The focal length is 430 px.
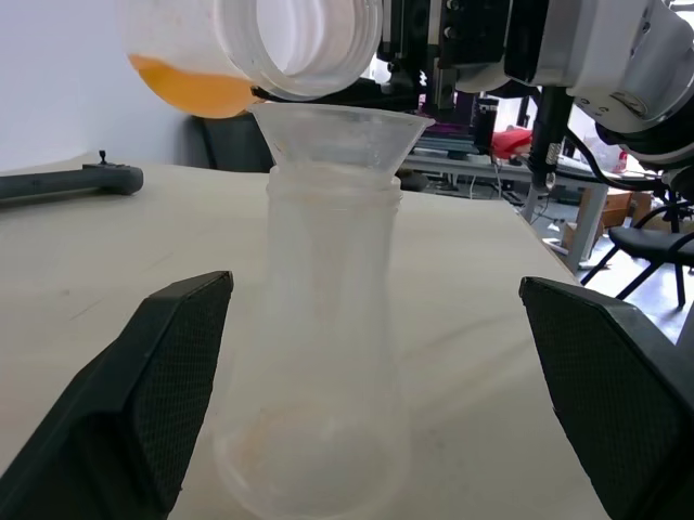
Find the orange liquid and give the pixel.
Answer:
[196,91]

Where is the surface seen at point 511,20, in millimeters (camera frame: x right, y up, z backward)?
(73, 105, -186)

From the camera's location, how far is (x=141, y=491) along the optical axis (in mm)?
62

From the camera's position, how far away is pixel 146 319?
0.07m

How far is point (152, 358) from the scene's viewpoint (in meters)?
0.06

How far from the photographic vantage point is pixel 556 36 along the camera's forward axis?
188 millimetres

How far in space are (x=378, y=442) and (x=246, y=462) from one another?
0.06 metres

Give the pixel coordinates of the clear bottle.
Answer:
(326,359)

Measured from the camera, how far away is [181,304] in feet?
0.24

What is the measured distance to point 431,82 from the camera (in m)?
0.20

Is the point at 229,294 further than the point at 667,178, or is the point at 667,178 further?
the point at 667,178

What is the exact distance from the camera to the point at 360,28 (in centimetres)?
17.7

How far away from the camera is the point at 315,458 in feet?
0.64

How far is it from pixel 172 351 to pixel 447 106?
182mm

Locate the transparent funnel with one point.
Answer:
(338, 132)

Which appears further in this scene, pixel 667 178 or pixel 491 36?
pixel 667 178

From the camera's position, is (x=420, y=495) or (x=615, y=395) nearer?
(x=615, y=395)

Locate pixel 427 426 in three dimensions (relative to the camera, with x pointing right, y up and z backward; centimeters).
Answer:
(4.3, -8.6, -22.0)

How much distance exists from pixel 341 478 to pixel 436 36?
0.659 ft

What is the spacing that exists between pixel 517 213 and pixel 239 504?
0.61m
